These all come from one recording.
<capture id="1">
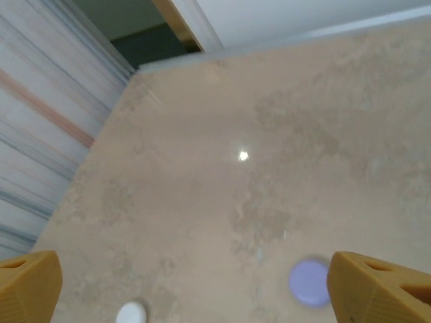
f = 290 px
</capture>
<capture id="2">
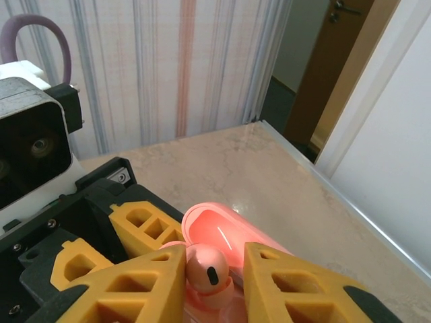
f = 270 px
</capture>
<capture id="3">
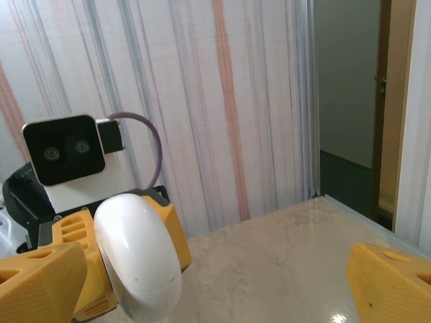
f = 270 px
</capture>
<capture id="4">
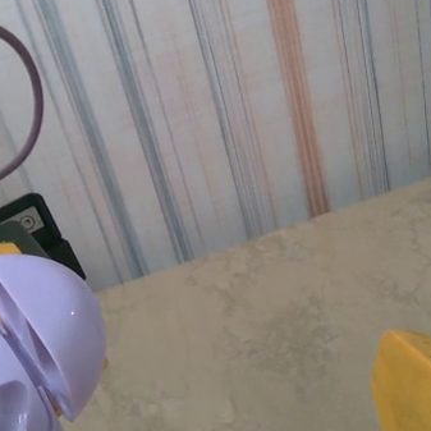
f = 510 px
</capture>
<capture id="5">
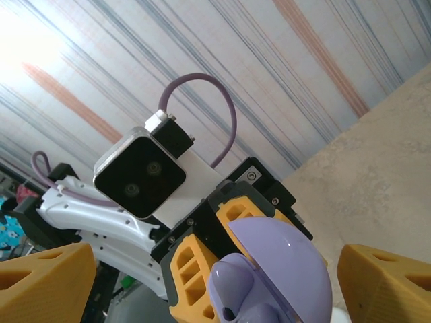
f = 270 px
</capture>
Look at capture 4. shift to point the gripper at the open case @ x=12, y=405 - 3.1 centimeters left and 1.5 centimeters down
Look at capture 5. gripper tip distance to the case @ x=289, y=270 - 2.9 centimeters
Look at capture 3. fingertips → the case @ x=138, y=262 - 2.6 centimeters
